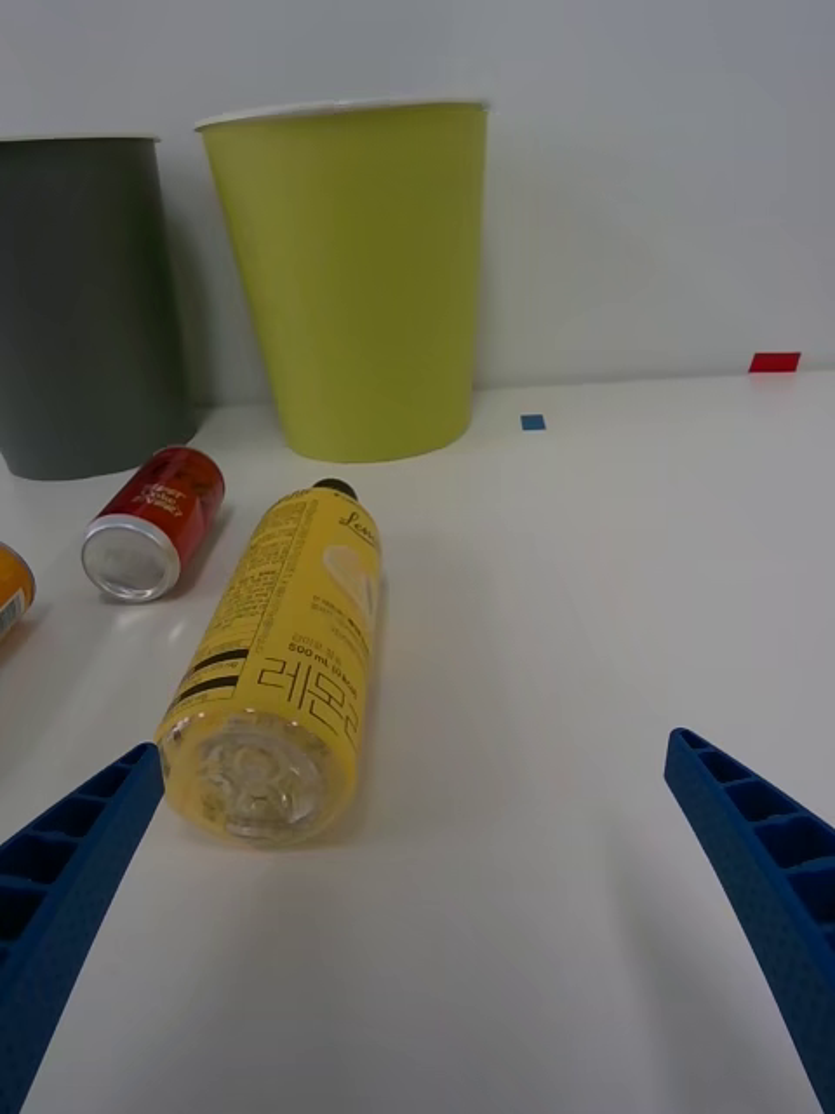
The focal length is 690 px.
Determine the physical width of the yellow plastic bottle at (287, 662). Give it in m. Somewhere near 0.062 m.
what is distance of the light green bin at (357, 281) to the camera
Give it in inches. Its depth is about 17.8 in.
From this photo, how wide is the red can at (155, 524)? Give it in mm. About 52 mm across.
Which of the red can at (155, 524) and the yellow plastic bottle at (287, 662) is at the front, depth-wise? the yellow plastic bottle
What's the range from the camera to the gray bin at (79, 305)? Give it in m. Looks like 0.476 m.
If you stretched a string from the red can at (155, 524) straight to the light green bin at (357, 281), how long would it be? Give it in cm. They're about 21.6 cm apart.
